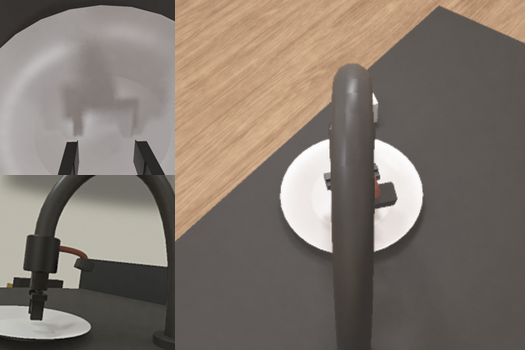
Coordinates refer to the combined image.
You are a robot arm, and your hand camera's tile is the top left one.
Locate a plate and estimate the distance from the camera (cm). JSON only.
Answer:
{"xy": [96, 95], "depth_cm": 13.6}

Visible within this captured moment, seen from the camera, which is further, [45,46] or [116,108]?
[116,108]

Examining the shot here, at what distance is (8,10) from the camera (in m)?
0.122

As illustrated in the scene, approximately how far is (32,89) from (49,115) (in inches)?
1.21

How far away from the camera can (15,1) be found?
12.0 cm

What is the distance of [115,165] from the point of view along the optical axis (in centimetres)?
15.7

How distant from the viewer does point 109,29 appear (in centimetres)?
10.7

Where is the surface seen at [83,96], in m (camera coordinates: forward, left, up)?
(0.136, 0.004, -0.009)

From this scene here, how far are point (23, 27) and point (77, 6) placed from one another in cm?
5.0

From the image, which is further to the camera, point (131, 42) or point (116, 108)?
point (116, 108)

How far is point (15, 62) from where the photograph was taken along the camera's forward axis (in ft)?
0.378

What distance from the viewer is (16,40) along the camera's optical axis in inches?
4.21

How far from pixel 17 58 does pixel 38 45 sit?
0.020m

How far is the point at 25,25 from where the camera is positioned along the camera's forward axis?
0.125 m

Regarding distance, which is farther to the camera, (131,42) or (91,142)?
(91,142)

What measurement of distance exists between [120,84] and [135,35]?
0.045 meters

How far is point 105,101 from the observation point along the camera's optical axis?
0.137 metres

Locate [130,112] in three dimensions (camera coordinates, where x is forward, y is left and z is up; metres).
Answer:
(0.139, -0.043, -0.025)
